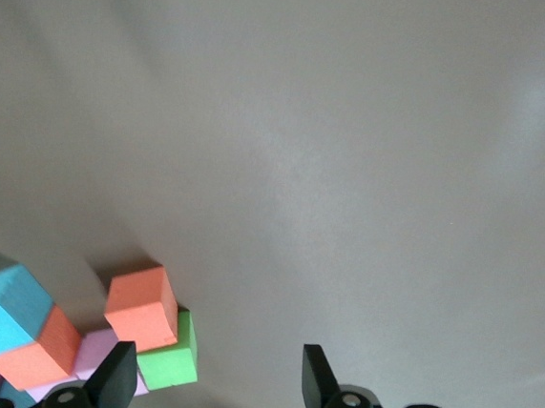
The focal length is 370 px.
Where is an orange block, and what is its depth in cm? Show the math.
Position in the image: (140, 314)
Endpoints: (132, 274), (150, 349)
Span in the image = √((150 - 132)² + (349 - 274)²) = 77 px
Physical span ≈ 8.4 cm
Distance from the camera = focal length × physical span / span in the image = 370 × 8.4 / 77 = 40.4 cm
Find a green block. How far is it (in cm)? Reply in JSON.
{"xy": [168, 366], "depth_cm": 41.7}
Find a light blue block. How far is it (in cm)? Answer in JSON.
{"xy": [1, 314], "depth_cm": 35.2}
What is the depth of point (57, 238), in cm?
38.4
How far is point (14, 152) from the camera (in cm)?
33.3
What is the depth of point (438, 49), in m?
0.335
